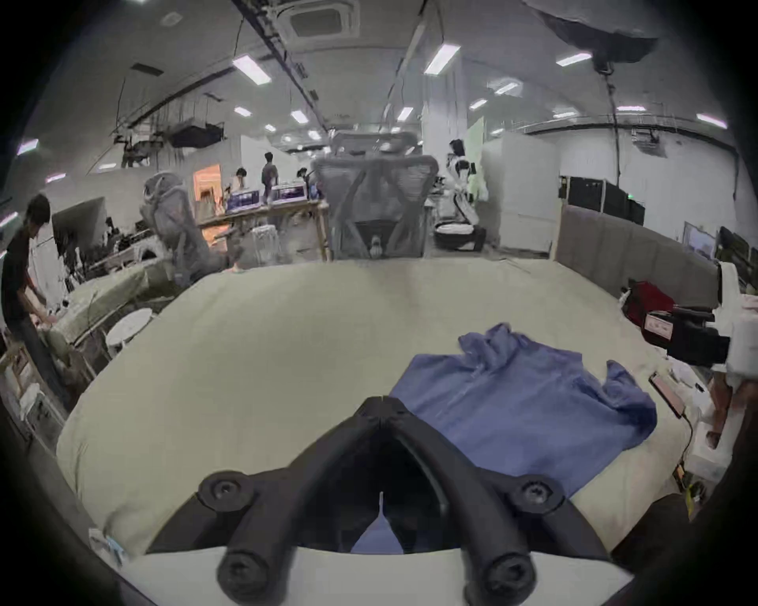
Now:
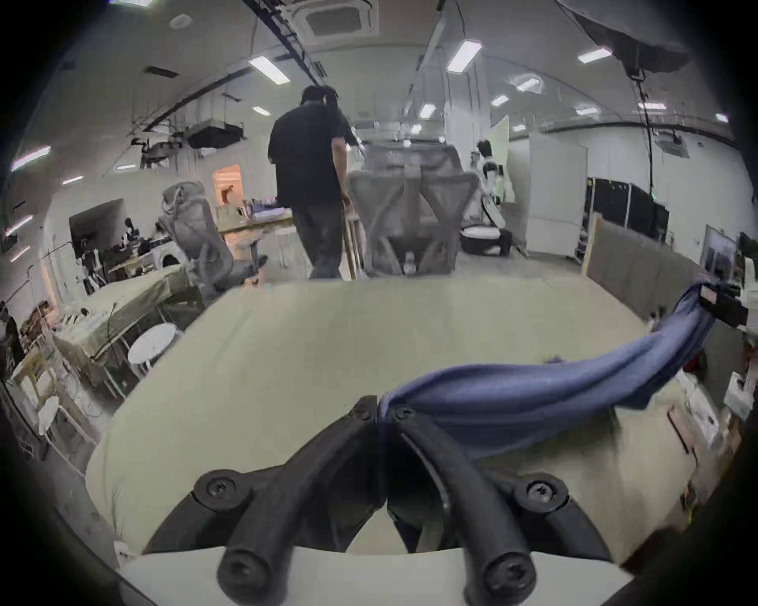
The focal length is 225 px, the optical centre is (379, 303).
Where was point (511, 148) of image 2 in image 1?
[485, 148]
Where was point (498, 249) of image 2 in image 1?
[471, 245]
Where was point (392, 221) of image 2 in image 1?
[358, 207]
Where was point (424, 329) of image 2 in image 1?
[384, 299]
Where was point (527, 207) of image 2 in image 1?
[500, 204]
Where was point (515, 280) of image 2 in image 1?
[480, 261]
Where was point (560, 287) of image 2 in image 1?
[525, 267]
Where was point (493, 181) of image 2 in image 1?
[466, 179]
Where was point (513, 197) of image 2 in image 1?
[487, 196]
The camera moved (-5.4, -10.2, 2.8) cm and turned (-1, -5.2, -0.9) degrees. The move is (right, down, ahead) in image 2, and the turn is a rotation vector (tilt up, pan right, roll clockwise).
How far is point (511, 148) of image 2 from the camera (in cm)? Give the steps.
Same point in image 1: (485, 148)
Lens distortion: too large to triangulate
Depth ≈ 253.5 cm
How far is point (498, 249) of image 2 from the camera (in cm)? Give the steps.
Same point in image 1: (471, 245)
Lens distortion: too large to triangulate
Depth ≈ 262.9 cm
